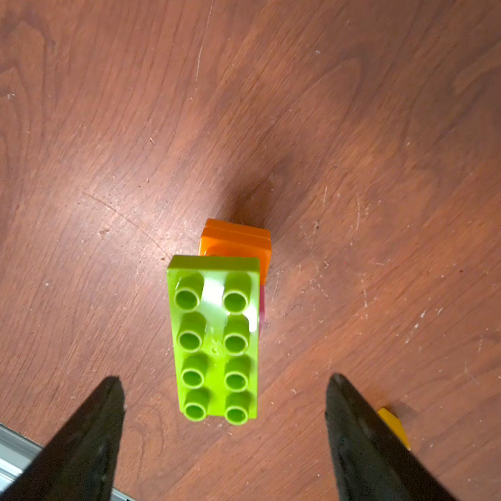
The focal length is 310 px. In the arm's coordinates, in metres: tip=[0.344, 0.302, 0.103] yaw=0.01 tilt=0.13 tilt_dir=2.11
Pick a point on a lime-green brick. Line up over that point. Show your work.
Lime-green brick: pixel (211, 284)
Where the gripper would land: (233, 332)
Offset right in the image ~ -0.009 m
Offset up in the image ~ 0.017 m
Image right, in the arm's axes = (cos(yaw), sin(yaw)) = (cos(0.01), sin(0.01)) = (1.000, 0.010)
Image up, in the arm's axes = (-sin(yaw), cos(yaw)) = (-0.010, 1.000)
Move = offset right * image right + offset up * image up = -0.009 * (1.000, 0.010) + 0.017 * (-0.010, 1.000) = (-0.009, 0.017) m
New position = tip + move = (0.344, 0.302) + (-0.009, 0.017) = (0.335, 0.319) m
Length of the move = sqrt((-0.009)**2 + 0.017**2) = 0.019 m
Lined up before the move (within 0.02 m)? 0.019 < 0.02, so yes
